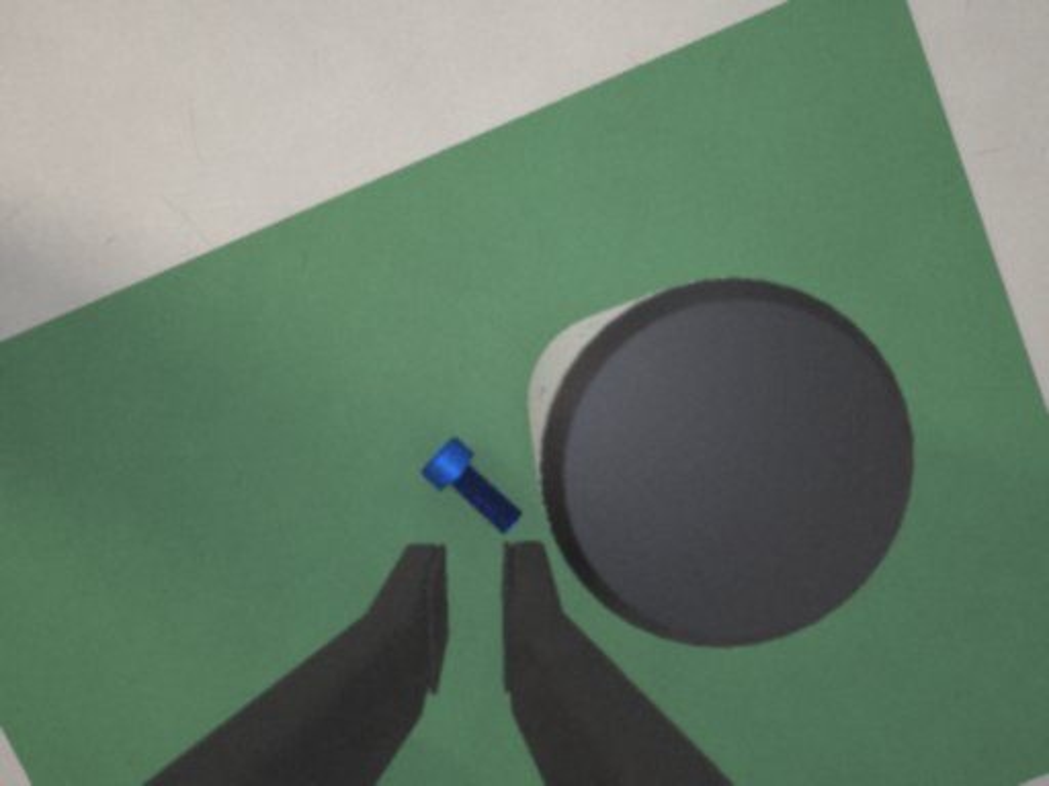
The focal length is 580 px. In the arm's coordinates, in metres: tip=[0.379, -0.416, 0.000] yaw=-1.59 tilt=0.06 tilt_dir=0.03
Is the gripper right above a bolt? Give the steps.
Bolt: at (470, 484)
Spot straight below the gripper: (492, 493)
Error right in the image ≈ -0.008 m
Error up in the image ≈ 0.005 m
Image right, in the arm's axes = (cos(yaw), sin(yaw)) = (cos(-1.59), sin(-1.59)) = (-0.019, -1.000)
Image up, in the arm's axes = (-sin(yaw), cos(yaw)) = (1.000, -0.019)
Move = error right * image right + error up * image up = -0.008 * (-0.019, -1.000) + 0.005 * (1.000, -0.019) = (0.005, 0.008) m
Goal = tip + move = (0.379, -0.416) + (0.005, 0.008) = (0.384, -0.408) m
Distance to move = sqrt(0.005^2 + 0.008^2) = 0.009 m
Lined up (within 0.02 m)? 0.009 < 0.02, so yes
